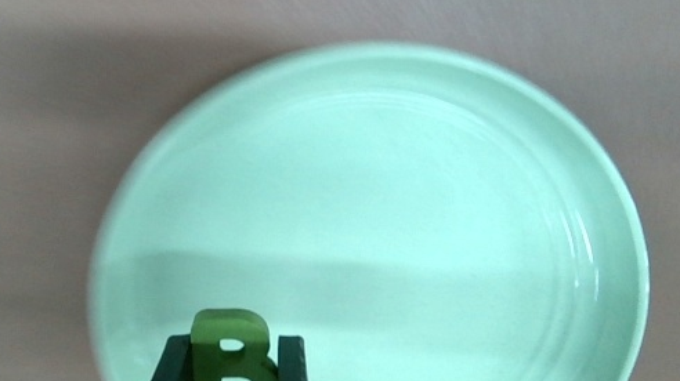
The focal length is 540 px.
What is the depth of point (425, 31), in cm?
19.1
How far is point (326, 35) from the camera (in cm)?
19.2
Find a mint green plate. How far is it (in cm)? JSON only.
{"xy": [402, 203], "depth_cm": 20.3}
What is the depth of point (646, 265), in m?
0.182
